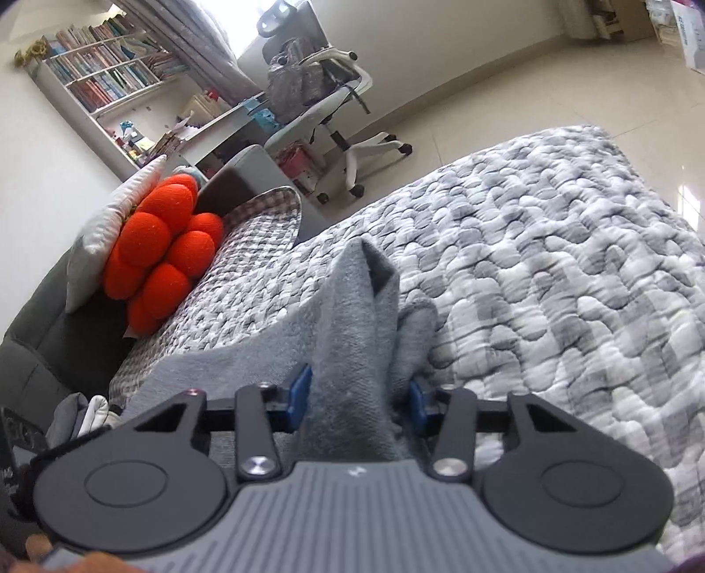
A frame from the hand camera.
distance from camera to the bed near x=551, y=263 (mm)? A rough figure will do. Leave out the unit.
152
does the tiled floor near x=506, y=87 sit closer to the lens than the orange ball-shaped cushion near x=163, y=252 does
no
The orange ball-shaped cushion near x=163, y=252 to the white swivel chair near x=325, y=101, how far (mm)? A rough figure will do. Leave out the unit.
1014
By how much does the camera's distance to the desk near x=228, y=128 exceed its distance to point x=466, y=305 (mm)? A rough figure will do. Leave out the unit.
1306
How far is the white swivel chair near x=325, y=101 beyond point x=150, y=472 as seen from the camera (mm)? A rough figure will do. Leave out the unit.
1219
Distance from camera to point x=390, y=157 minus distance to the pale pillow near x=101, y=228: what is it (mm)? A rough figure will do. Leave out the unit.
1045
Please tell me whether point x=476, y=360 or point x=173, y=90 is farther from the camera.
point x=173, y=90
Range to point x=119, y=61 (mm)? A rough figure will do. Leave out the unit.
1183
